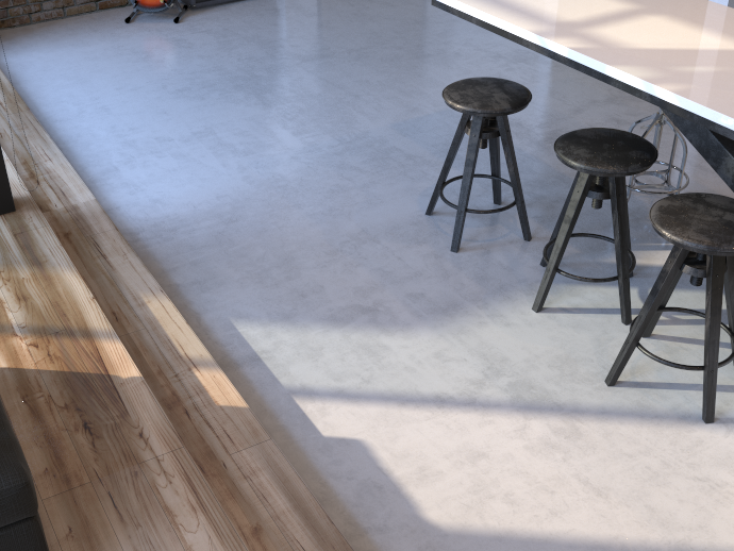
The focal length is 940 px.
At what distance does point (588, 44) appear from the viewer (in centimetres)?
348

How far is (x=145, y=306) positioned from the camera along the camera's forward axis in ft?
11.5

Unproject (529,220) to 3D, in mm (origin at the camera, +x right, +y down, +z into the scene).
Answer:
(712, -242, 4223)

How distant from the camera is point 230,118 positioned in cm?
517

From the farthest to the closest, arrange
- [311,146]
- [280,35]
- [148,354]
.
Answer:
[280,35] → [311,146] → [148,354]

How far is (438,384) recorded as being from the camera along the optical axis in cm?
328

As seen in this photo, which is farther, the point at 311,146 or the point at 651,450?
the point at 311,146

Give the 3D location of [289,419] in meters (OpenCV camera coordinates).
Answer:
(-0.26, 0.48, 3.13)

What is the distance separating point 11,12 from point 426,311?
4.39m

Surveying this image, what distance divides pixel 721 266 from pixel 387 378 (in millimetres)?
1134

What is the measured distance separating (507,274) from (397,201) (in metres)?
0.75

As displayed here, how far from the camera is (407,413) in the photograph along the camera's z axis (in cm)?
316

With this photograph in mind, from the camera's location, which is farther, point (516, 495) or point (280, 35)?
point (280, 35)

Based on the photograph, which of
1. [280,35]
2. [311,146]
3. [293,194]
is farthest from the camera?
[280,35]

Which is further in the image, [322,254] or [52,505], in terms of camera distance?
[322,254]

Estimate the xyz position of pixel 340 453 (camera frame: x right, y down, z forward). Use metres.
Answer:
(-0.08, 0.57, 3.00)

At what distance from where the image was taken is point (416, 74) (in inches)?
224

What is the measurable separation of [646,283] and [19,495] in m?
2.57

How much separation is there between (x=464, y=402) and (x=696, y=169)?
2099mm

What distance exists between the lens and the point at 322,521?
2.63 meters

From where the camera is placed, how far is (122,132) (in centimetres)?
503

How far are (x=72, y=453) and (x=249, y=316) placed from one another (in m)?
1.06

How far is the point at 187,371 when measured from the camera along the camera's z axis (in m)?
3.17
